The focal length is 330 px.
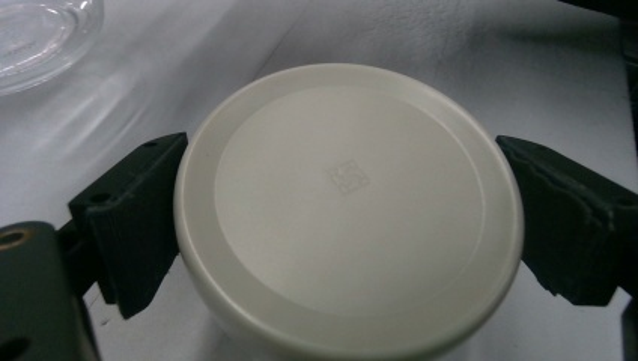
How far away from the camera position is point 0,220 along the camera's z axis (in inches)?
5.17

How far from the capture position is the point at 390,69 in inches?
7.47

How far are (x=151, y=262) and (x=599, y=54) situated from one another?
27.9 centimetres

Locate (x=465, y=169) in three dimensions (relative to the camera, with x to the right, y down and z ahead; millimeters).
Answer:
(35, -3, 77)

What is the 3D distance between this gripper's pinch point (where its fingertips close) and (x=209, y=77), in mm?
107

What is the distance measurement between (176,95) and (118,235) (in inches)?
4.96

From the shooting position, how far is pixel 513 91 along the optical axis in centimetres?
18.9

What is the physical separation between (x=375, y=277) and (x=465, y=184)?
0.031m

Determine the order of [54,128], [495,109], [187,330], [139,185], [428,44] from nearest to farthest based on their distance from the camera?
1. [139,185]
2. [187,330]
3. [54,128]
4. [495,109]
5. [428,44]

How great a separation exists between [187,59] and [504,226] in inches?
7.02

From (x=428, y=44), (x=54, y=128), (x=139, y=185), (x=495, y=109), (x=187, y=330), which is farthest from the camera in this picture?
(x=428, y=44)

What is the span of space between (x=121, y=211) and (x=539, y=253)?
9.0 cm

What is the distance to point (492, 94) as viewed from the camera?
7.34 inches

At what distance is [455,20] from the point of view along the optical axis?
0.219 m

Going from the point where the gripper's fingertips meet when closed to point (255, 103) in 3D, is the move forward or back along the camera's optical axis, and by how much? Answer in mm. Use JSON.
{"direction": "back", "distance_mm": 23}

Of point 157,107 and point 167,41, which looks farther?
point 167,41

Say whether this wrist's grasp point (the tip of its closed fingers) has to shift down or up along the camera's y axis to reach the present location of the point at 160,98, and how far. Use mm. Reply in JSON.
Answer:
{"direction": "up", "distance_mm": 38}

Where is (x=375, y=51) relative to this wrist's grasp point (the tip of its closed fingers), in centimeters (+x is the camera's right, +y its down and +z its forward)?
(2.9, -7.3, 8.9)

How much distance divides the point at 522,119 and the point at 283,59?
137 mm

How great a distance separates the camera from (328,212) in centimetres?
7.1

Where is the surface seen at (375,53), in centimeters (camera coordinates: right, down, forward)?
(3.4, -7.7, 19.6)

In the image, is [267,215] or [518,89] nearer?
[267,215]

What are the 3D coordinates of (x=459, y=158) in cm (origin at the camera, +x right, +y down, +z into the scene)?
(3.4, -0.5, 7.9)

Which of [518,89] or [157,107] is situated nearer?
[157,107]

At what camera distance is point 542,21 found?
0.226 m

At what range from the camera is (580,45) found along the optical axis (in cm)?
21.5

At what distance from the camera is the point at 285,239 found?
68mm
